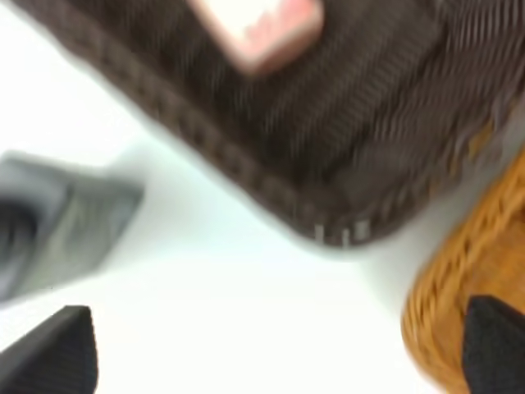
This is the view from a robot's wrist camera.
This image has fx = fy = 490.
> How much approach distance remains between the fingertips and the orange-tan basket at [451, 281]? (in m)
Around 0.104 m.
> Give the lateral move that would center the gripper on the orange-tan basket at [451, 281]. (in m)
Right 0.085 m.
